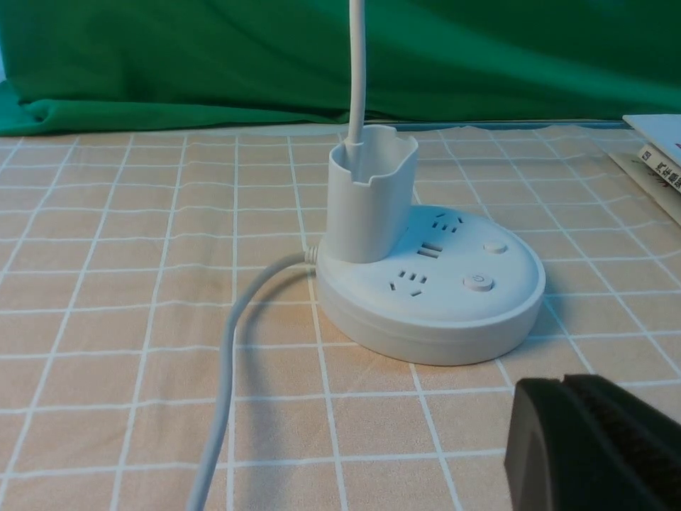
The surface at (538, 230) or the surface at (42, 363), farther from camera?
the surface at (538, 230)
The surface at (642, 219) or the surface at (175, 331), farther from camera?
the surface at (642, 219)
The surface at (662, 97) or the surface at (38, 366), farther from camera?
the surface at (662, 97)
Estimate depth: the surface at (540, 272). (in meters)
0.382 metres
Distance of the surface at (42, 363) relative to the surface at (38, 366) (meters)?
0.003 metres
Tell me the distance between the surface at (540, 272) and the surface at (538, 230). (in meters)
0.107 metres
